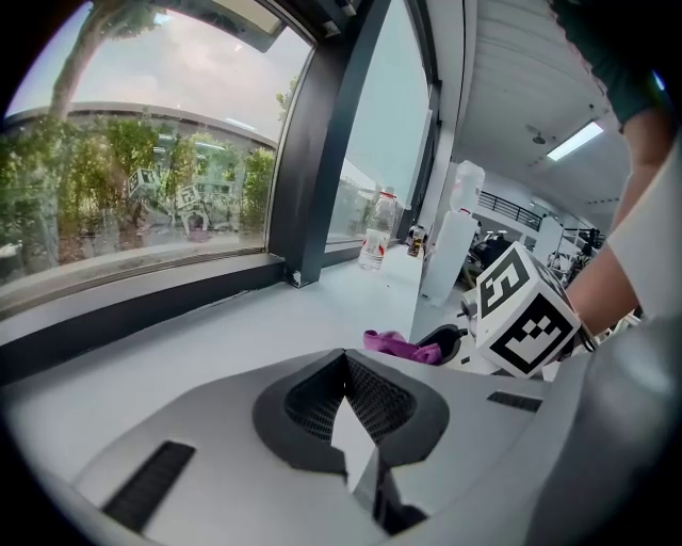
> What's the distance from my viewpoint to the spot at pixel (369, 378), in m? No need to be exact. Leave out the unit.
0.08
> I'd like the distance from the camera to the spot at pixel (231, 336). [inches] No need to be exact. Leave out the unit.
7
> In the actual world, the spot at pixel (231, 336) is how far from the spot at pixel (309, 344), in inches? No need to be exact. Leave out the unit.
4
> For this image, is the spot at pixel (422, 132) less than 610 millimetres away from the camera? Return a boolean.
false
